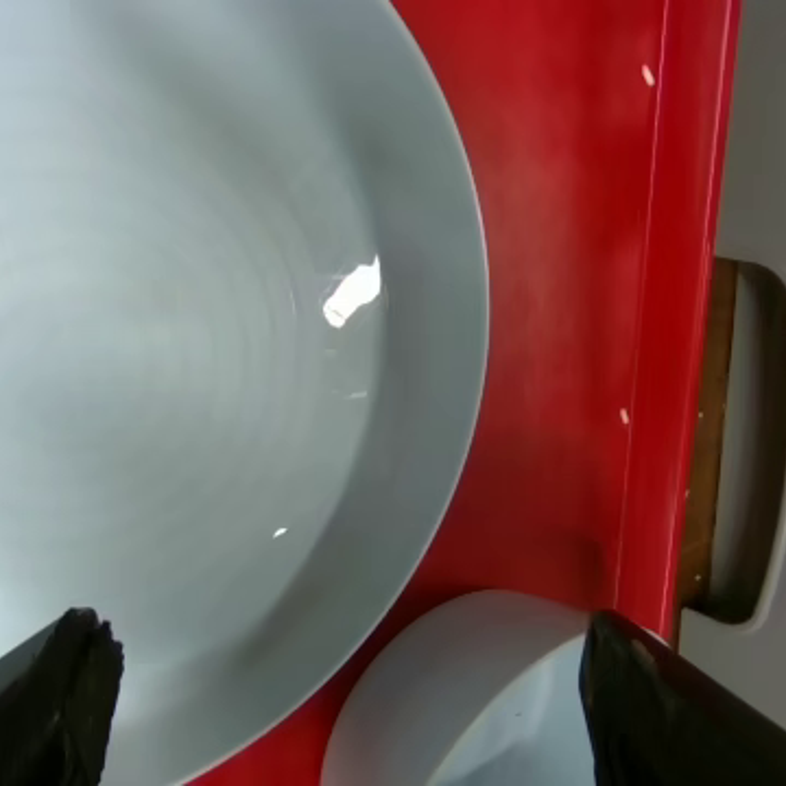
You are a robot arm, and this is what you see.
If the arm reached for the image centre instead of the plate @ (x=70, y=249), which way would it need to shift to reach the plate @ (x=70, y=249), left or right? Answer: Left
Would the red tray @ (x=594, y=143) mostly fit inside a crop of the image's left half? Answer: No
